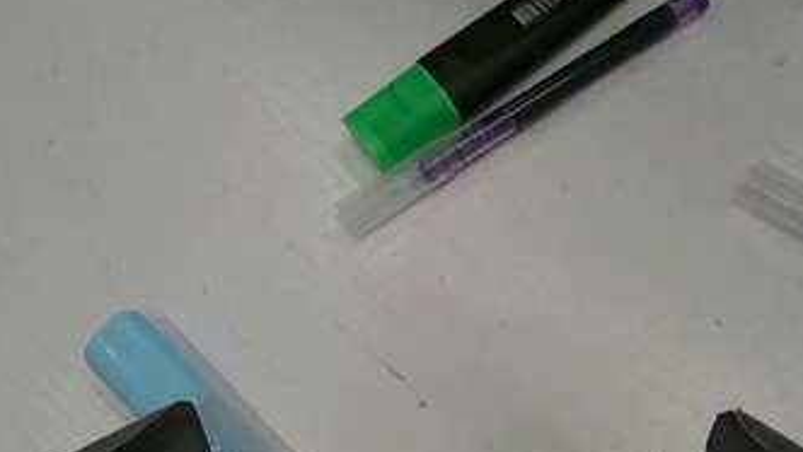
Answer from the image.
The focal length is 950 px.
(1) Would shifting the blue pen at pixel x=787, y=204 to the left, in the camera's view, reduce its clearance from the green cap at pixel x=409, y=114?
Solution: yes
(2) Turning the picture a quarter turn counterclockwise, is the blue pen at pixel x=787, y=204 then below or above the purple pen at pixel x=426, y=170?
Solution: above
